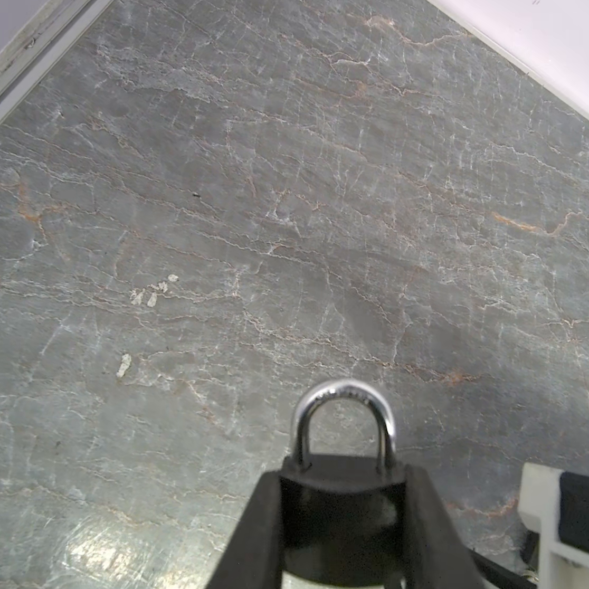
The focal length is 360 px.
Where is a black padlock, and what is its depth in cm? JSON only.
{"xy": [341, 507], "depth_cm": 8.0}
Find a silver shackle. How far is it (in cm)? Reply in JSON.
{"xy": [341, 389], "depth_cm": 9.4}
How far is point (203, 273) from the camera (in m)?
0.288
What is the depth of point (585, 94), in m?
0.451
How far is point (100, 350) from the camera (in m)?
0.258
